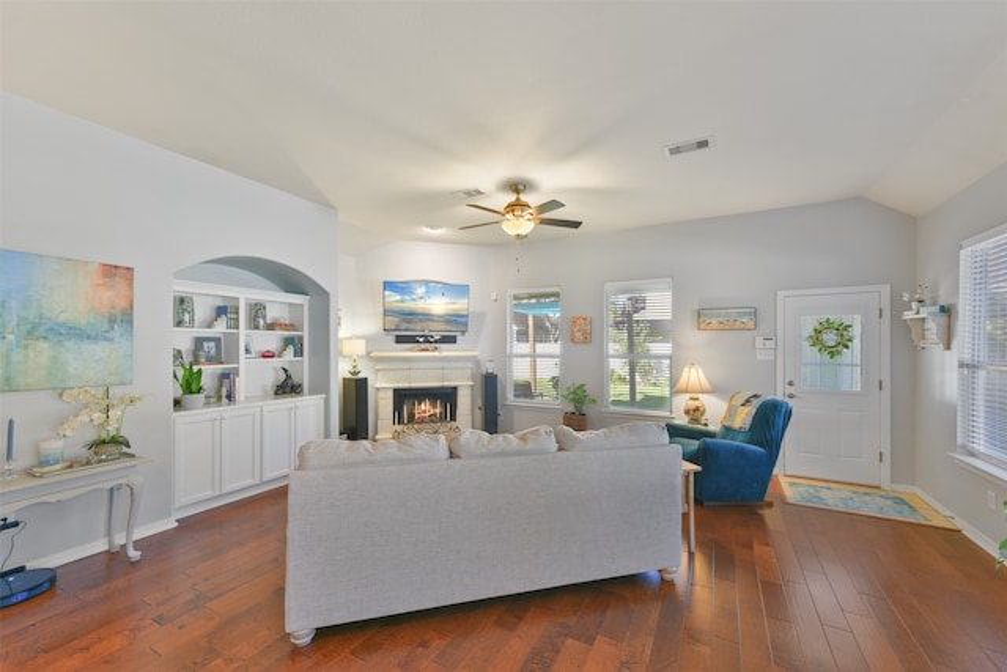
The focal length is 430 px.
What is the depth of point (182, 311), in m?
3.664
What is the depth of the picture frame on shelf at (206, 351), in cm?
399.8
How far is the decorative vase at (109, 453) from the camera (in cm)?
281.0
